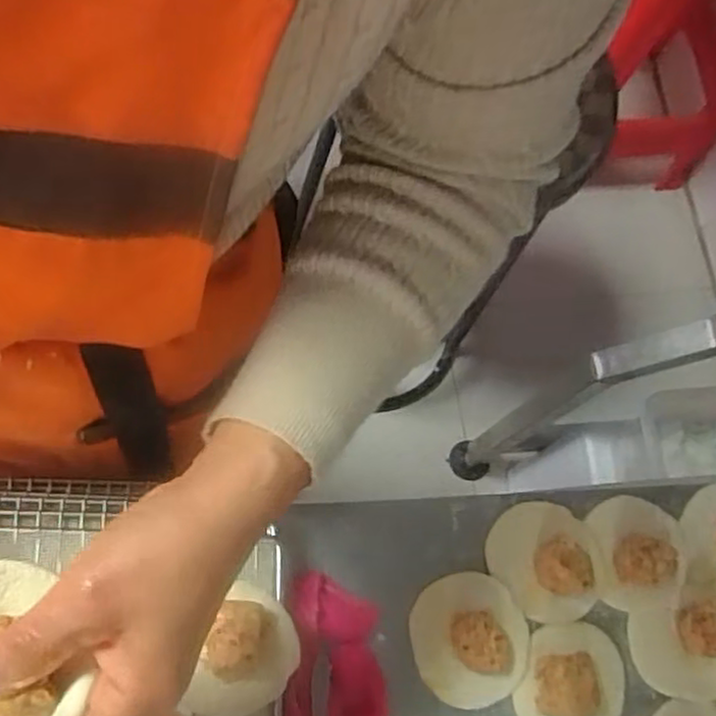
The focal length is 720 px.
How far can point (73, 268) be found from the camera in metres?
0.267

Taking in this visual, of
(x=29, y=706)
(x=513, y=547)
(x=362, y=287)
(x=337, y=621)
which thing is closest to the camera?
(x=29, y=706)

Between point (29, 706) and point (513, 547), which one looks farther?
point (513, 547)

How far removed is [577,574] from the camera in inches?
20.58

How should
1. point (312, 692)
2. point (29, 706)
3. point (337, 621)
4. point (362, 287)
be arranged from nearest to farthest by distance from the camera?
point (29, 706) < point (362, 287) < point (312, 692) < point (337, 621)

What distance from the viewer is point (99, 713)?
0.224 meters

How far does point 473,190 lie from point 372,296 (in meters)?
0.066

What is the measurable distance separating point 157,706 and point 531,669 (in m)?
0.360

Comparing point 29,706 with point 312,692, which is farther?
point 312,692

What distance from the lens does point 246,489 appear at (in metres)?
0.256

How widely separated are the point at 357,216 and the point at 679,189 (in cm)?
158.1

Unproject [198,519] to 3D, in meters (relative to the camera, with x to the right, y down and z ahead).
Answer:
(-0.057, 0.058, 0.244)

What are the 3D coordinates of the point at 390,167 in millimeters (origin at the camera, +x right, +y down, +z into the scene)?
(11, -78, 331)

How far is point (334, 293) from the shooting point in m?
0.306

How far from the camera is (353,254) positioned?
12.33 inches

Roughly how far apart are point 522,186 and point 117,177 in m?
0.178

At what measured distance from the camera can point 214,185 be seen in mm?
252

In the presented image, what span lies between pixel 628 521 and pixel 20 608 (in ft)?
1.537

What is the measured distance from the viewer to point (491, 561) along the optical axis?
0.547 meters

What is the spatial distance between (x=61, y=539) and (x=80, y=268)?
231mm

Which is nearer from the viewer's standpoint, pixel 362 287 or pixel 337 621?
pixel 362 287

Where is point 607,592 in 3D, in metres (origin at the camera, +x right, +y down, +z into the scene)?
(0.187, 0.180, 0.548)

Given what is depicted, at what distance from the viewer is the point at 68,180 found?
233mm
